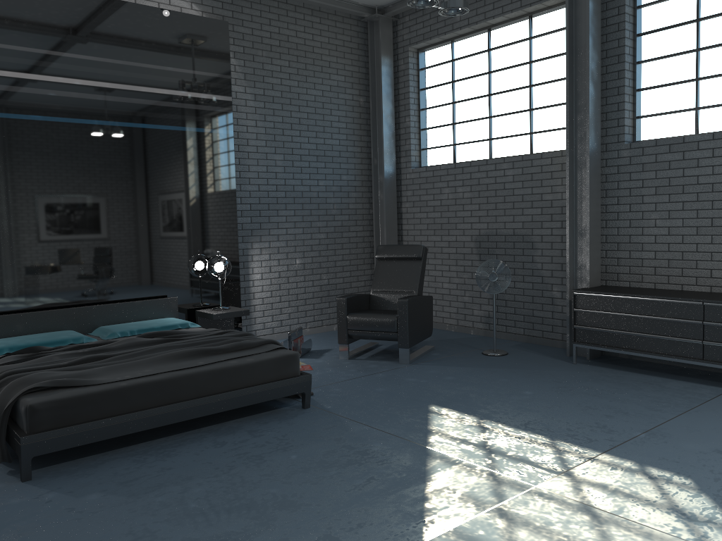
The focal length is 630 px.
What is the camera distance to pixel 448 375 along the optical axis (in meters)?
5.45

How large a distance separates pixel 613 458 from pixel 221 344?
9.22ft

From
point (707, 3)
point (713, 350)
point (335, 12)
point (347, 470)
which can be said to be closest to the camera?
point (347, 470)

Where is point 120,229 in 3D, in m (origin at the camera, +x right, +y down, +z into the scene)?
(-2.30, -0.39, 5.96)

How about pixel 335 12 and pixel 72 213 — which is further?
pixel 335 12

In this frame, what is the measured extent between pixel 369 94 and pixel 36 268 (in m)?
4.44

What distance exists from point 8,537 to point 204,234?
4.05 meters

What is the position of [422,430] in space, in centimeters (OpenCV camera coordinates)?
(40, 104, 405)

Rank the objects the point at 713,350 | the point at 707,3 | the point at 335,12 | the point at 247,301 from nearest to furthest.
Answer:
the point at 713,350 → the point at 707,3 → the point at 247,301 → the point at 335,12

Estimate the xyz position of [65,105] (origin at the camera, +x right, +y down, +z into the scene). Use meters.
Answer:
(-2.65, -1.48, 5.61)

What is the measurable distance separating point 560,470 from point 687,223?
3.06 meters

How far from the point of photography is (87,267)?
228 inches

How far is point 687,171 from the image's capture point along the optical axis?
17.6ft

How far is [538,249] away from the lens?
655cm

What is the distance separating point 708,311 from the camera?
481cm

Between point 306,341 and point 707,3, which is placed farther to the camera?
point 306,341

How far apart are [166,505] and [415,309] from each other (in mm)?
3381

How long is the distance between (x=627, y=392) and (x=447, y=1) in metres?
3.49

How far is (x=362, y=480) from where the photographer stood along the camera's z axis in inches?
130

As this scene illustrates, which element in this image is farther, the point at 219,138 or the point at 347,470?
the point at 219,138

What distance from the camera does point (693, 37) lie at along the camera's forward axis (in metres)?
5.42

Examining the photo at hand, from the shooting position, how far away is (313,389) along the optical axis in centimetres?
510

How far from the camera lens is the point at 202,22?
21.0 ft
